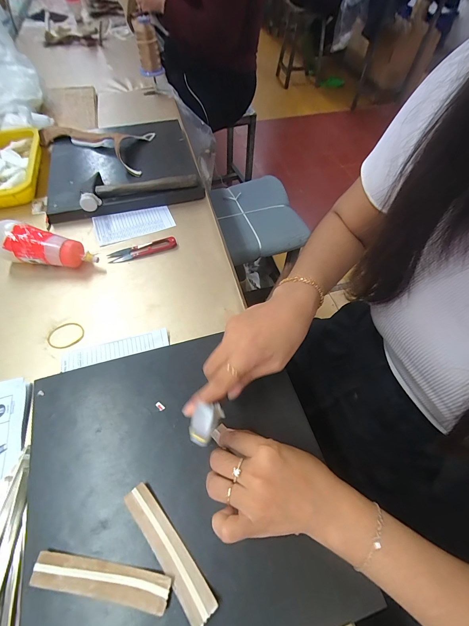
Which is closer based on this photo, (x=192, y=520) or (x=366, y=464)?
(x=192, y=520)

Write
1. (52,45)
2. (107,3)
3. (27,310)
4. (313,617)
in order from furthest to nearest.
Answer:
1. (107,3)
2. (52,45)
3. (27,310)
4. (313,617)

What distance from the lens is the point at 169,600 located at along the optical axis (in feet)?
0.787

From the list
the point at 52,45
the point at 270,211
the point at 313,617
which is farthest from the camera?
the point at 52,45

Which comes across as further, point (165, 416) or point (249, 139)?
point (249, 139)

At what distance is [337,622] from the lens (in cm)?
23.8

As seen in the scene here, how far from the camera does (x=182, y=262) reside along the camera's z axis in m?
0.487

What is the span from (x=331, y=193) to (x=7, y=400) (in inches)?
74.13

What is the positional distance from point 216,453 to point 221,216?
735 mm

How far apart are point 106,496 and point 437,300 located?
35.5cm

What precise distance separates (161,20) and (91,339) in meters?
1.105

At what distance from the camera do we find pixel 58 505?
0.277 meters

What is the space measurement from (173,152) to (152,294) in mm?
400

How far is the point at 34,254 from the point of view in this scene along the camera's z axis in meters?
0.435

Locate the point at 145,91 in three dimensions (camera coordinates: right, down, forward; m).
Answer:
(-0.267, -0.662, 0.835)

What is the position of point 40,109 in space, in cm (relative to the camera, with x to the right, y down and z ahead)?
(-50.6, -53.0, 72.6)

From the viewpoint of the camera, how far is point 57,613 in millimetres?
237

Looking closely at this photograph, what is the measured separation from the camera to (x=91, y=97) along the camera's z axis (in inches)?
30.36

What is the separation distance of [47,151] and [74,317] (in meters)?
0.480

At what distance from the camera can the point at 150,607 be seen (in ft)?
0.777

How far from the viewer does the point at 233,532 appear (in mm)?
221

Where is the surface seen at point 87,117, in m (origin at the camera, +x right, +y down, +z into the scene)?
(-0.394, -0.523, 0.747)

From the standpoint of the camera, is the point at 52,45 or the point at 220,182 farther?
the point at 220,182
